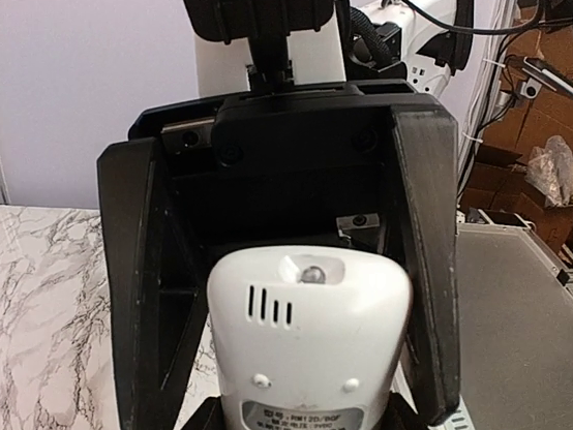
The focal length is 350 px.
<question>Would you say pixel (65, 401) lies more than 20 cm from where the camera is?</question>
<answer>yes</answer>
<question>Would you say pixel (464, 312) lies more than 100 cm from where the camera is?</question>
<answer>no</answer>
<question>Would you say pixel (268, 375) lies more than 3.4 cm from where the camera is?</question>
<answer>yes</answer>
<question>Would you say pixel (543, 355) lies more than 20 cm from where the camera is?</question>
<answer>yes</answer>
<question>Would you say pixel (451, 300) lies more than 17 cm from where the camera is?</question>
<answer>no</answer>
